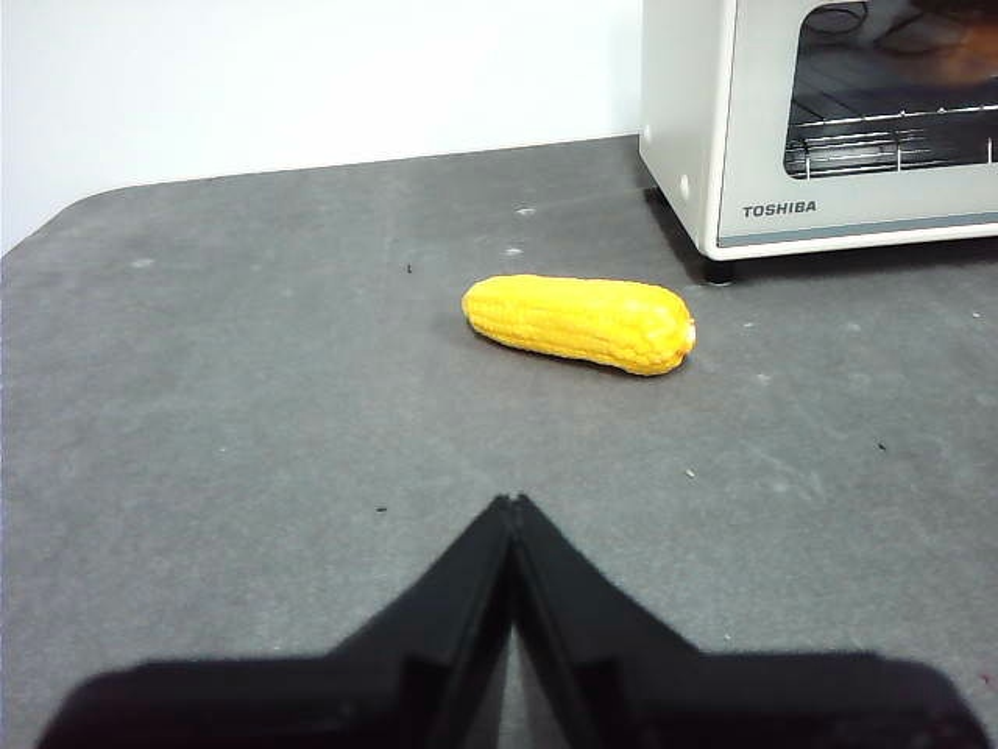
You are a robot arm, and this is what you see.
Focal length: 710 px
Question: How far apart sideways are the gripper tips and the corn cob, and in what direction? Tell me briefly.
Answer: From here, 34 mm to the right.

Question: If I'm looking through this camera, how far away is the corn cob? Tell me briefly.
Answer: It's about 357 mm away.

